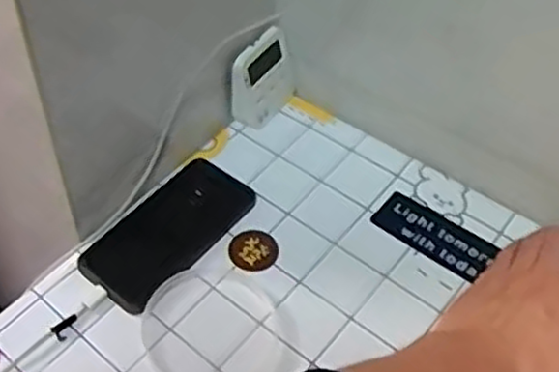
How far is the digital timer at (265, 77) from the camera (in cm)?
68.3
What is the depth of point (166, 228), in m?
0.590
